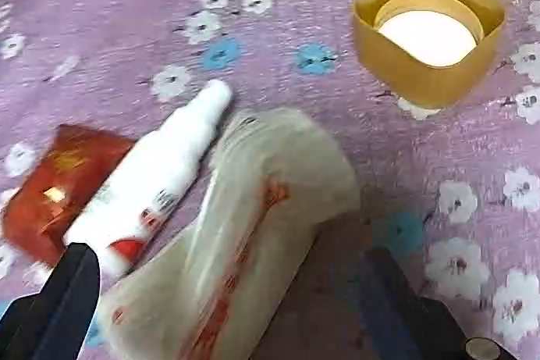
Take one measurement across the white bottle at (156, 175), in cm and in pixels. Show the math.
True span ~ 3.1 cm
Edges: (127, 153), (184, 197)
Apparent span = sqrt((184 - 127)**2 + (197 - 153)**2) = 72 px
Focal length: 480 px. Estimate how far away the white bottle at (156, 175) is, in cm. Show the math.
Depth = focal length * true span / apparent span = 480 * 3.1 / 72 = 20.7 cm
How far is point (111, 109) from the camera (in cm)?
26.2
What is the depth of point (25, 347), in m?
0.073
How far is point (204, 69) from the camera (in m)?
0.260
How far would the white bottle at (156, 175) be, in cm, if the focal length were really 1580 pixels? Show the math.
Depth = focal length * true span / apparent span = 1580 * 3.1 / 72 = 68.0 cm
